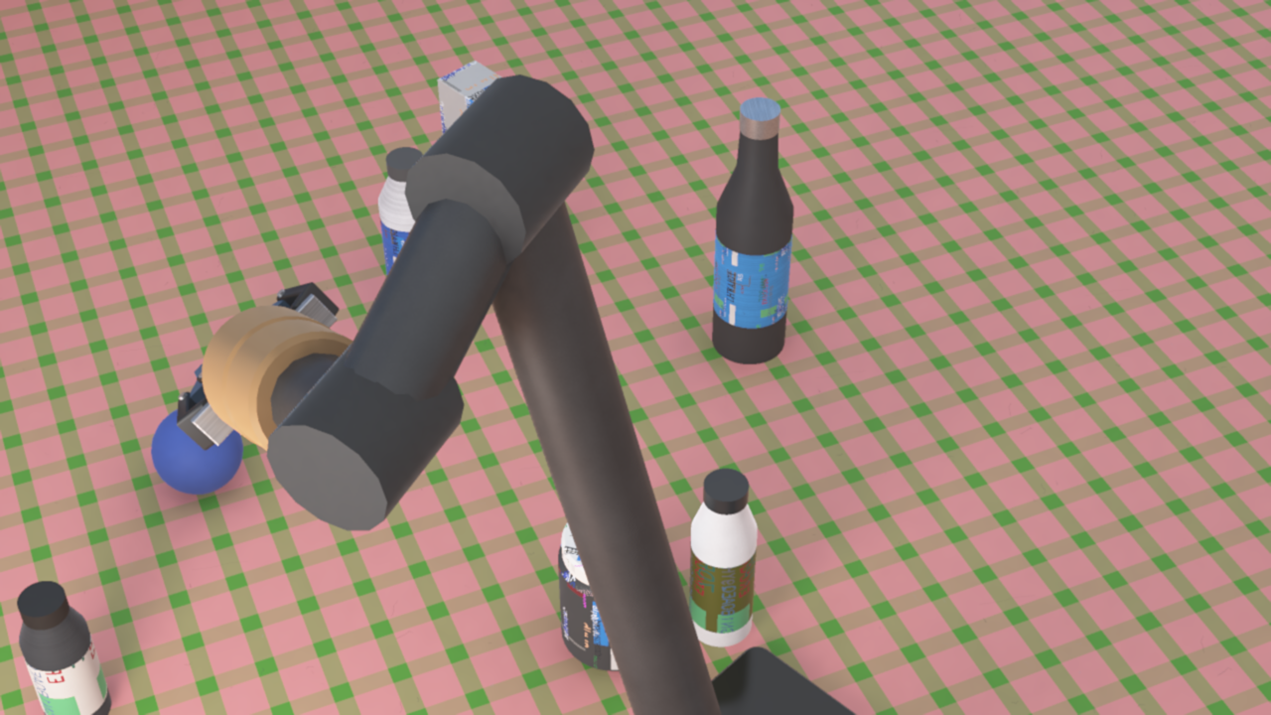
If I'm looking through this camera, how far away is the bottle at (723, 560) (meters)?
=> About 1.24 metres
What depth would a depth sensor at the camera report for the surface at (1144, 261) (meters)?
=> About 1.60 metres
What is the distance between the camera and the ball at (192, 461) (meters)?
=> About 1.36 metres
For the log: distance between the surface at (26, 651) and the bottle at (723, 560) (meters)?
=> About 0.45 metres
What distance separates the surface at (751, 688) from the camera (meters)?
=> About 1.26 metres
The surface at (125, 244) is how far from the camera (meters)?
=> About 1.62 metres
